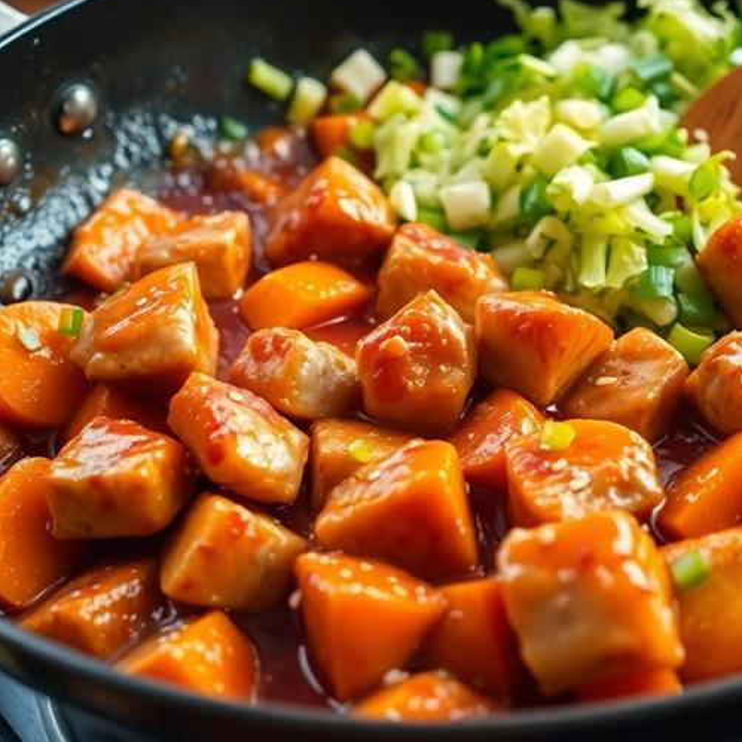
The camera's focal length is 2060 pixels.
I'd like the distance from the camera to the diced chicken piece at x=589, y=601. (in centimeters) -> around 37.5 centimeters
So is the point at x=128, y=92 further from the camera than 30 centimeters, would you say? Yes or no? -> yes
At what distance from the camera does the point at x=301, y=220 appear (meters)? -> around 0.518 meters
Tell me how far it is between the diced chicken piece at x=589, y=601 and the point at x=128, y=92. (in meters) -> around 0.238 meters
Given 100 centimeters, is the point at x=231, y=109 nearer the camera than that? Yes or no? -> yes
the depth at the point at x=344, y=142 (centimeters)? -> around 56.7 centimeters
